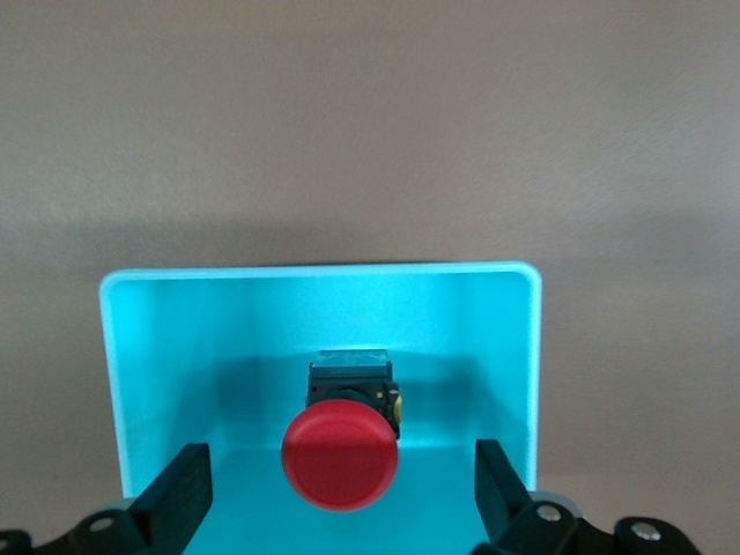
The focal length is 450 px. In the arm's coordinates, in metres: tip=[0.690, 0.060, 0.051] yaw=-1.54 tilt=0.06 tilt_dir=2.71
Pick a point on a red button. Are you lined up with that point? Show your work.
Red button: at (341, 456)
Going straight down, the gripper lands at: (345, 451)
Error right in the image ≈ 0.001 m
Error up in the image ≈ 0.008 m
Image right, in the arm's axes = (cos(yaw), sin(yaw)) = (cos(-1.54), sin(-1.54)) = (0.031, -1.000)
Image up, in the arm's axes = (-sin(yaw), cos(yaw)) = (1.000, 0.031)
Move = error right × image right + error up × image up = 0.001 × (0.031, -1.000) + 0.008 × (1.000, 0.031) = (0.008, -0.001) m
Target = tip + move = (0.690, 0.060) + (0.008, -0.001) = (0.698, 0.059) m
Distance to move = √(0.008² + (-0.001)²) = 0.008 m
Lined up (within 0.02 m)? 0.008 < 0.02, so yes
